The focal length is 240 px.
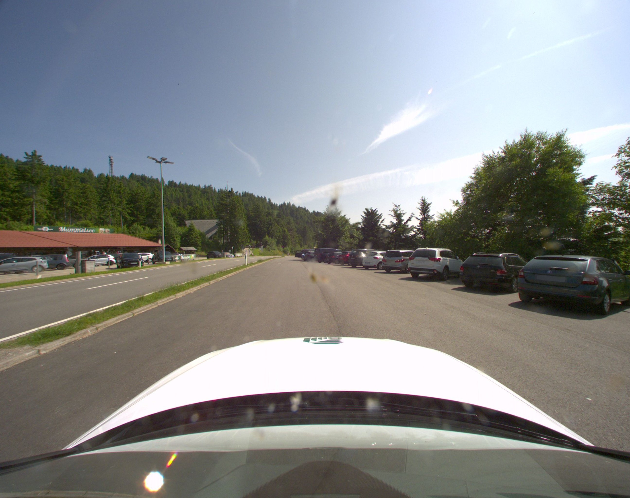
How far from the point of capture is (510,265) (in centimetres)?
892

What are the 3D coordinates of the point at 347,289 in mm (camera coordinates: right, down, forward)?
(1062, 1570, 9005)

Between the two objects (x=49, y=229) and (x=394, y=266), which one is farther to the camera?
(x=49, y=229)

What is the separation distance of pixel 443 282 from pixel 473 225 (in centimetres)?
977

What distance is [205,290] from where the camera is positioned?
896cm

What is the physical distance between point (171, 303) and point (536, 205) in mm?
17545

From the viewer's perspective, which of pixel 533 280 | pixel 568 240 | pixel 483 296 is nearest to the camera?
pixel 533 280

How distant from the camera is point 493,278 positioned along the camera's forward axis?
8.61 metres

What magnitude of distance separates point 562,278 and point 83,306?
12746 millimetres

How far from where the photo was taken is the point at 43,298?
778 cm

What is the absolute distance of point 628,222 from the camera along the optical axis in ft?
39.5

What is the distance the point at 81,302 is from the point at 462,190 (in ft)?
75.5

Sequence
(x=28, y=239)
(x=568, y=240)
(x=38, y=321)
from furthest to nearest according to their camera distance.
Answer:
1. (x=28, y=239)
2. (x=568, y=240)
3. (x=38, y=321)

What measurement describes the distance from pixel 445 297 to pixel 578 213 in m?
14.9

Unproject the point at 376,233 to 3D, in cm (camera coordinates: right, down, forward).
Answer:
(774, -184, 3177)

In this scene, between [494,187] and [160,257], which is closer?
[494,187]

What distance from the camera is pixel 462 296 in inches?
303

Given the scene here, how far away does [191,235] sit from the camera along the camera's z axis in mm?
67129

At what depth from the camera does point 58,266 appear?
78.4 feet

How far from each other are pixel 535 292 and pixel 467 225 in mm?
11640

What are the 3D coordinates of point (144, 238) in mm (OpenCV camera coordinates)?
(-46215, -2284, 62228)

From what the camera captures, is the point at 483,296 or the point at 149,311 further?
the point at 483,296

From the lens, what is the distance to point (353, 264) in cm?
2221
